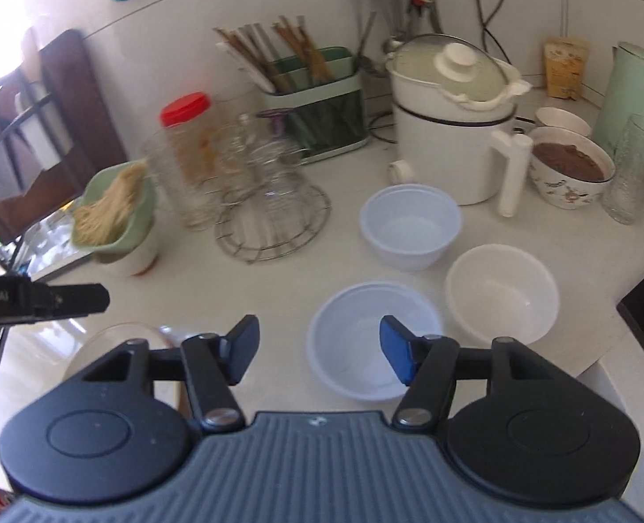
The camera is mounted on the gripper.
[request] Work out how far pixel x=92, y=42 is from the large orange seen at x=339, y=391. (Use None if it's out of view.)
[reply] None
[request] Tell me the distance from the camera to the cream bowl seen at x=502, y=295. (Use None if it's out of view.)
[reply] Relative to the camera, the cream bowl seen at x=502, y=295 sits at a depth of 32.2 centimetres.
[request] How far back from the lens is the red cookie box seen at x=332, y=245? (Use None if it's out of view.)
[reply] None
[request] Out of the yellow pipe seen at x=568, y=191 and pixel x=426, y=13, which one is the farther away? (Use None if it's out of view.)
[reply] None
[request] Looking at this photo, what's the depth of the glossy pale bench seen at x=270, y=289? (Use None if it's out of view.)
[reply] The glossy pale bench seen at x=270, y=289 lies at roughly 38.5 centimetres from the camera.
